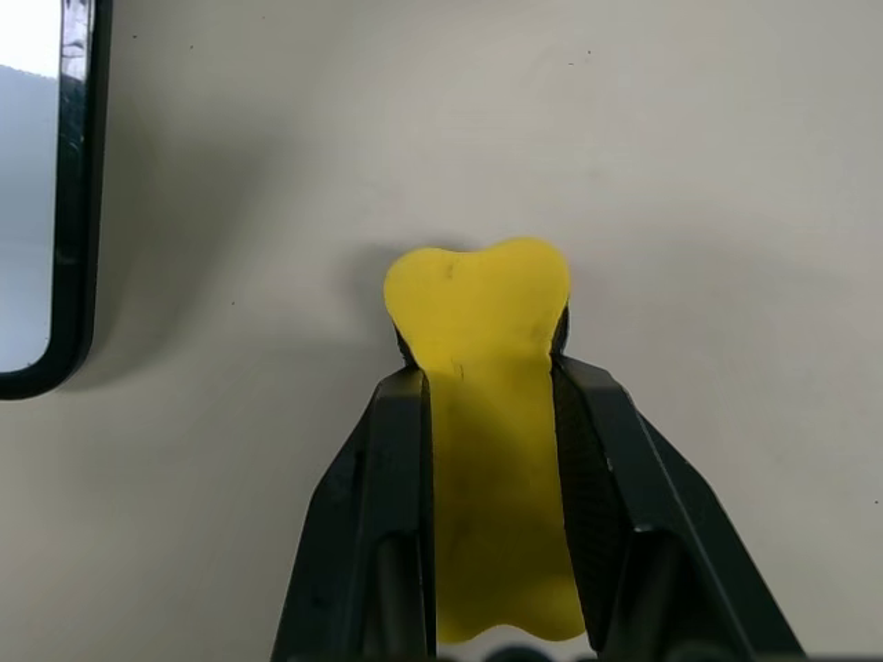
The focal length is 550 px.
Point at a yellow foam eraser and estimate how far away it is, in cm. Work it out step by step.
Location: (476, 316)
Edge pixels: (474, 253), (490, 626)
Span in pixels = √((490 - 474)² + (626 - 253)²) = 373 px
Physical span ≈ 6.2 cm
Distance = focal length × physical span / span in pixels = 550 × 6.2 / 373 = 9.1 cm
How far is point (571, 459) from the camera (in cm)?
8.1
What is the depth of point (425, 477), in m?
0.07
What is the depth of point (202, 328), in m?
0.10
